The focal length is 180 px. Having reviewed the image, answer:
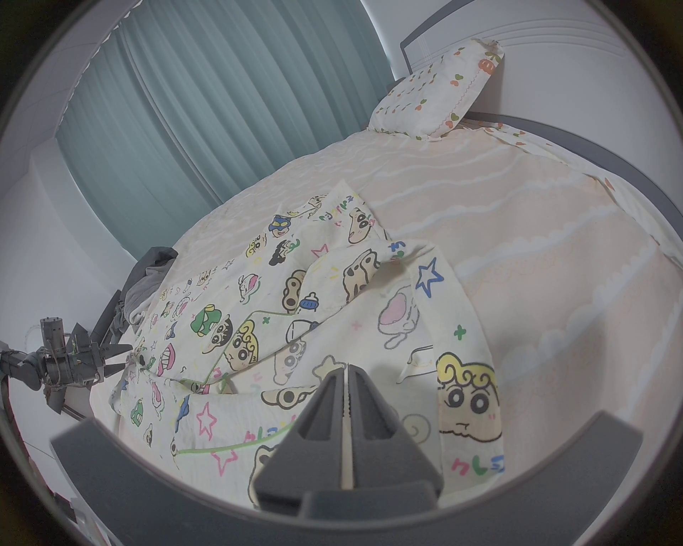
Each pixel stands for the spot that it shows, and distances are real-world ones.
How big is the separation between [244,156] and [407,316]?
1.634 meters

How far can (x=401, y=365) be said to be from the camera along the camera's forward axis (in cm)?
9.9

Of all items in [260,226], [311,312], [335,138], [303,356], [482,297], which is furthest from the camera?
[335,138]

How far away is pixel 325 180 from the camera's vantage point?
425 mm

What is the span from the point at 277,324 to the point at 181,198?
1.914 metres

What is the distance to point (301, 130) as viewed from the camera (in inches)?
44.52

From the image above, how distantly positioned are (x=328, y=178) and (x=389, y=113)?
460mm

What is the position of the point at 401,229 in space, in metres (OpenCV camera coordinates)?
(0.063, -0.046, 0.185)

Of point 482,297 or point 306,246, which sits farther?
point 306,246

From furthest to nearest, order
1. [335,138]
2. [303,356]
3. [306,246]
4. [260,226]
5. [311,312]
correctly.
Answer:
[335,138] → [260,226] → [306,246] → [311,312] → [303,356]

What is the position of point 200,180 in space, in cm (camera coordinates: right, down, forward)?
(-117.9, -77.7, 119.7)

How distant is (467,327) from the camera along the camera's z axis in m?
0.082

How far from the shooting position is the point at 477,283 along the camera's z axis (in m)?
0.112

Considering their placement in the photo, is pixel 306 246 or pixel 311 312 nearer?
pixel 311 312

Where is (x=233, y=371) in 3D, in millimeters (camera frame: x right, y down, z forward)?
(-97, 89, 140)

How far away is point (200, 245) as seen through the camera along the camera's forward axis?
1.900 ft

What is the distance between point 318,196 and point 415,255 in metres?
0.267

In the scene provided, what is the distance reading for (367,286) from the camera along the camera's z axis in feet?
0.478

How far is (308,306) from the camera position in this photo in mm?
163

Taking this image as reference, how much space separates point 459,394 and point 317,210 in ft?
0.717

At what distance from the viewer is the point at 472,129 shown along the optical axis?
1.173 ft

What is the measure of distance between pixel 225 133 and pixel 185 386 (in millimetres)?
1635
